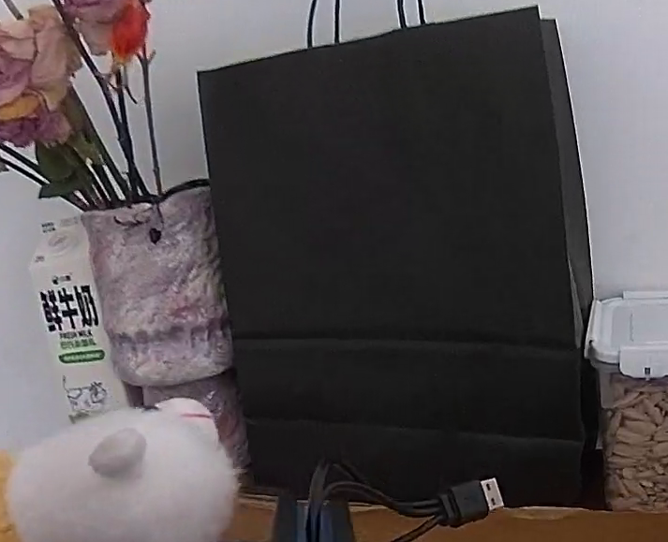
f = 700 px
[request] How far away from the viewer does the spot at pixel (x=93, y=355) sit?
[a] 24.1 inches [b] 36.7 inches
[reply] a
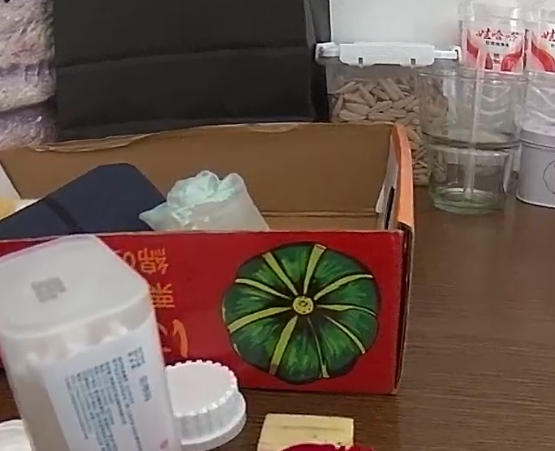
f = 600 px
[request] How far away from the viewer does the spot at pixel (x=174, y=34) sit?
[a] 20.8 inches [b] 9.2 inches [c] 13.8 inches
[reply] a
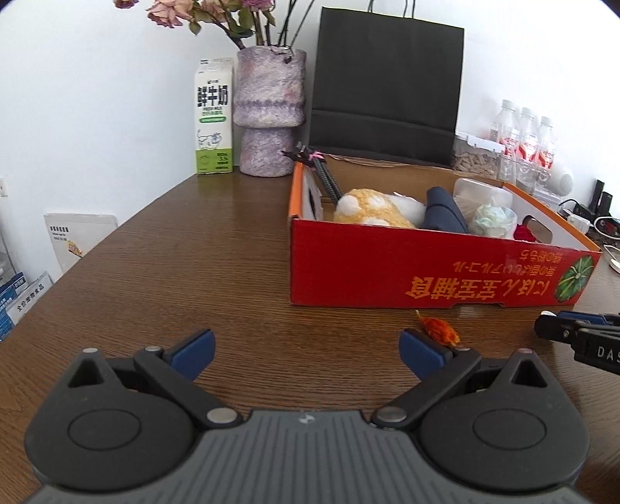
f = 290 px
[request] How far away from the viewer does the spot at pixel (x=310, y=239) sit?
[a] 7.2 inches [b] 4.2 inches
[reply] a
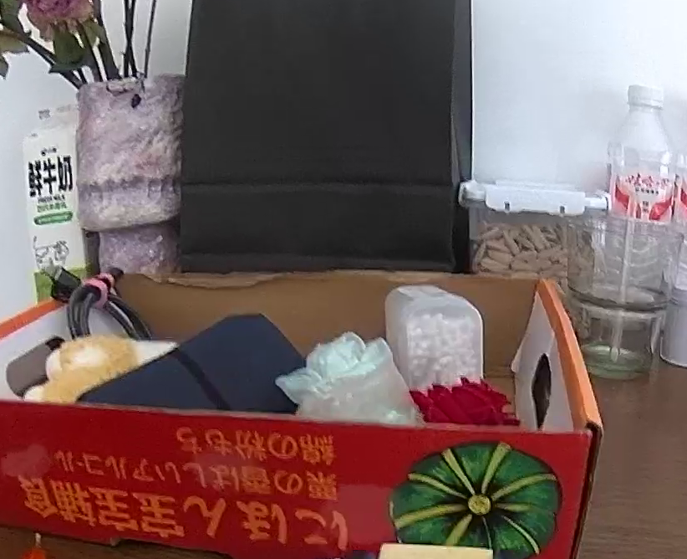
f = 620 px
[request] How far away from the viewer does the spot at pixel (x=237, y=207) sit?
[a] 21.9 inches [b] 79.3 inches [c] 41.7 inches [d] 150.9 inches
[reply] a
